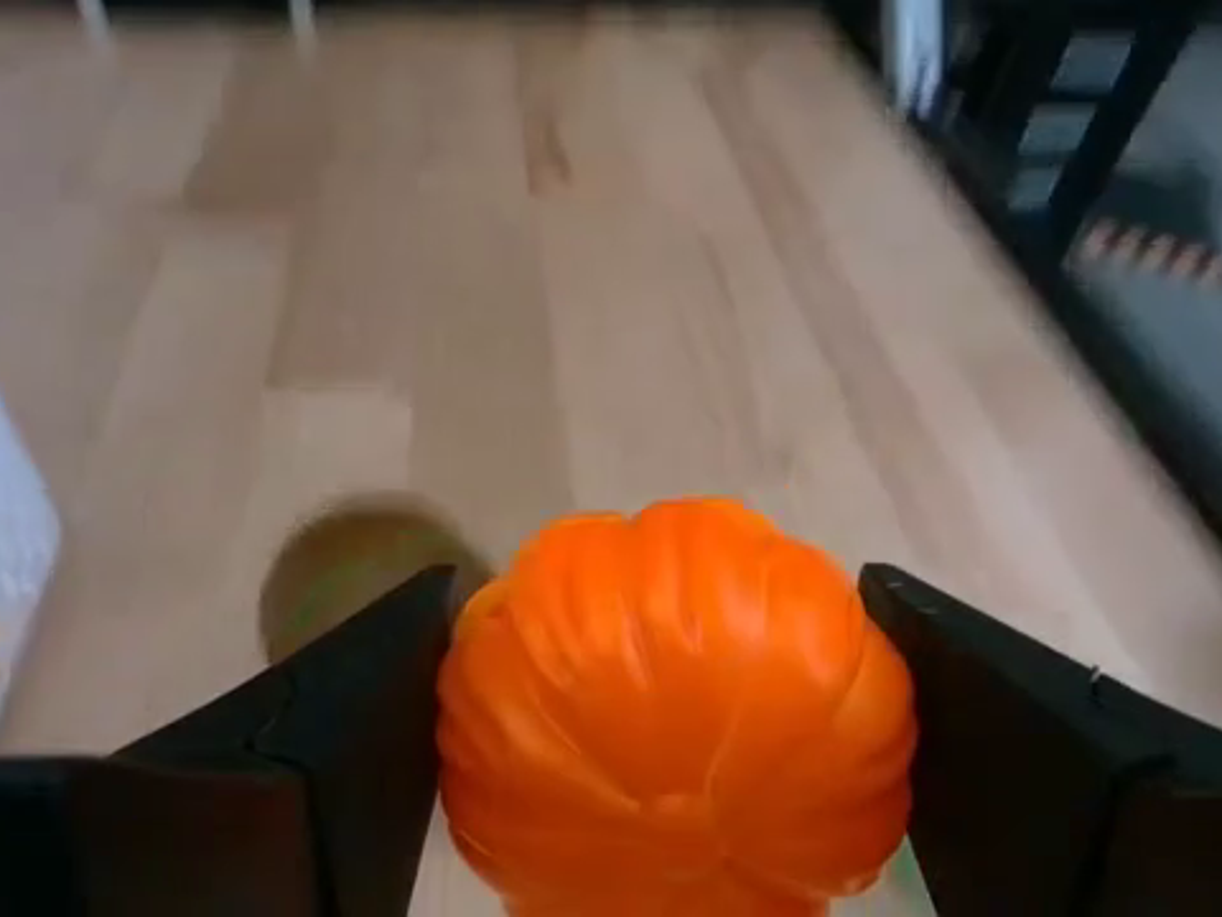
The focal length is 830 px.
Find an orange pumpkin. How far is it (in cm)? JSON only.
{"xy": [675, 701], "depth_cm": 7.4}
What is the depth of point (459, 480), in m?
0.24
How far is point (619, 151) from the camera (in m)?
0.37
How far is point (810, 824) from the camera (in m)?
0.07
